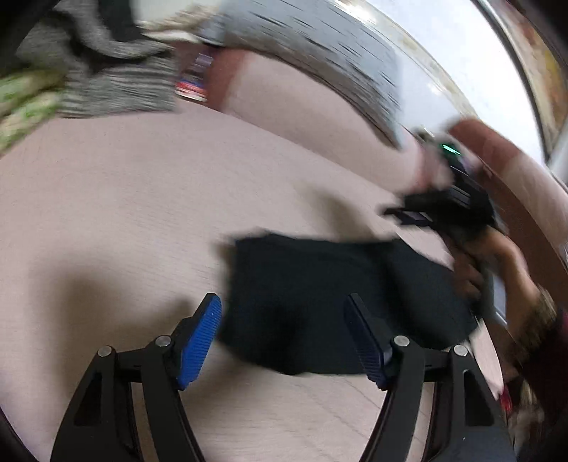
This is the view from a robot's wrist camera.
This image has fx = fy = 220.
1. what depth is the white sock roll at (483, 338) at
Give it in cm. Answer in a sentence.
The camera can't see the white sock roll from here.
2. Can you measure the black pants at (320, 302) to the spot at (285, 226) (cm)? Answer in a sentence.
A straight line from the black pants at (320, 302) to the spot at (285, 226) would be 10.2cm long.
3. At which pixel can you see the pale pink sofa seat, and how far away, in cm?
(124, 213), 15.9cm
